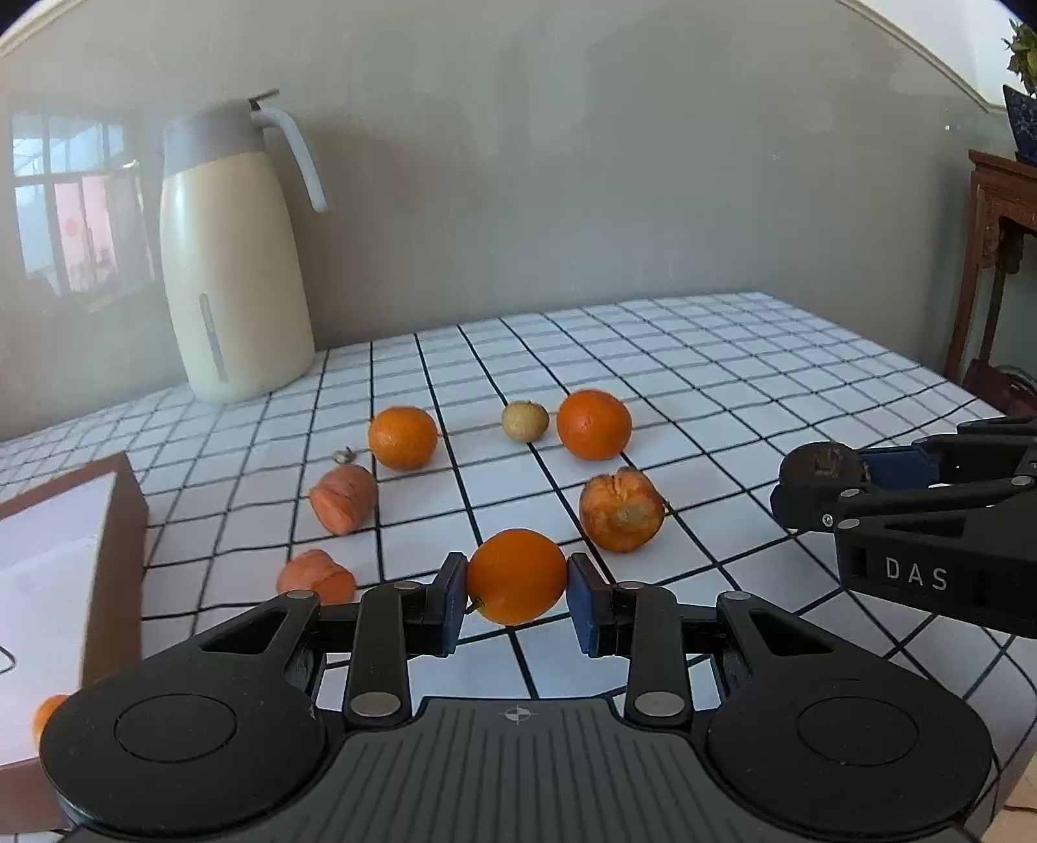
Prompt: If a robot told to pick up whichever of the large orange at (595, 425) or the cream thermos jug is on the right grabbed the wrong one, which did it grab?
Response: the cream thermos jug

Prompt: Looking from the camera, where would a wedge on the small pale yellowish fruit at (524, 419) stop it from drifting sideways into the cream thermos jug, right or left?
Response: left

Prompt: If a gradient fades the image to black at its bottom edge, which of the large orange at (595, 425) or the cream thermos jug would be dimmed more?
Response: the large orange

